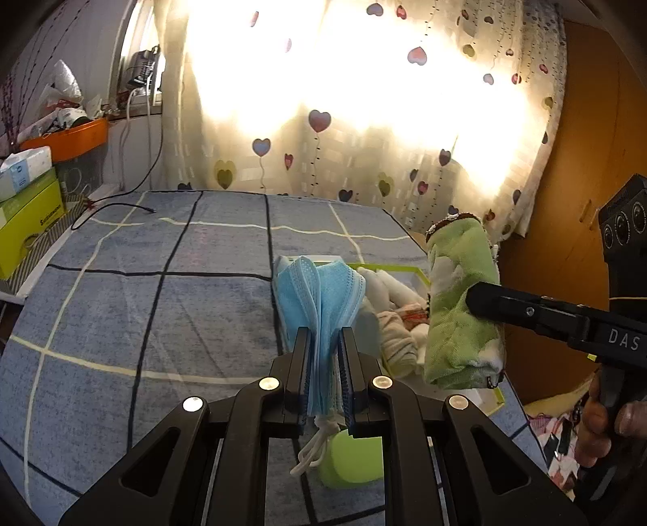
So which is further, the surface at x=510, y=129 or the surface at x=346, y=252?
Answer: the surface at x=510, y=129
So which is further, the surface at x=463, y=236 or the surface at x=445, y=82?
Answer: the surface at x=445, y=82
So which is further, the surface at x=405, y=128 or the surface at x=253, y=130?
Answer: the surface at x=405, y=128
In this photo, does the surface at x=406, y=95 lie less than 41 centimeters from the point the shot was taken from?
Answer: no
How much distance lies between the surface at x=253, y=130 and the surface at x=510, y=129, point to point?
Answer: approximately 89.9 centimeters
